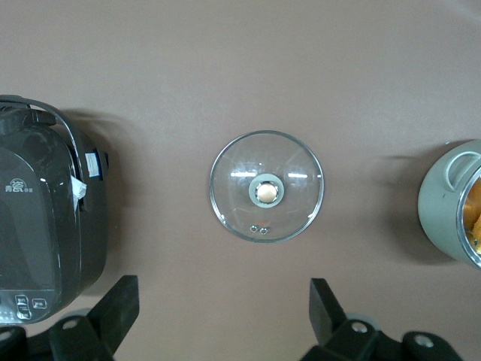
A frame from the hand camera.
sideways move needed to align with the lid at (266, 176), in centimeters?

right by 5.7 centimeters

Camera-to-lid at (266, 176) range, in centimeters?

around 59.0 centimeters

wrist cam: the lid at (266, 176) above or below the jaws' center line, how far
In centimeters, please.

up by 4.0 centimeters

